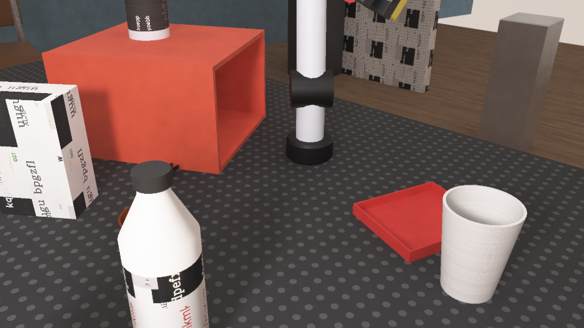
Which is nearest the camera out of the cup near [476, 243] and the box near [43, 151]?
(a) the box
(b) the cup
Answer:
(b) the cup
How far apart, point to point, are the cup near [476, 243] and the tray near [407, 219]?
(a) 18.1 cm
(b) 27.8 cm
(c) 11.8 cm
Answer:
(a) 18.1 cm
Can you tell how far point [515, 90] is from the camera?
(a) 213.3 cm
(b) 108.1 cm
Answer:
(a) 213.3 cm
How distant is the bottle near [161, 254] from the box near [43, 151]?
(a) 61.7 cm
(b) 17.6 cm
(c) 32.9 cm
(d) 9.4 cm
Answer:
(c) 32.9 cm
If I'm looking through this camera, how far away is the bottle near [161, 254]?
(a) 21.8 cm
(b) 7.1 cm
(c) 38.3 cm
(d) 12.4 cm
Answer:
(c) 38.3 cm
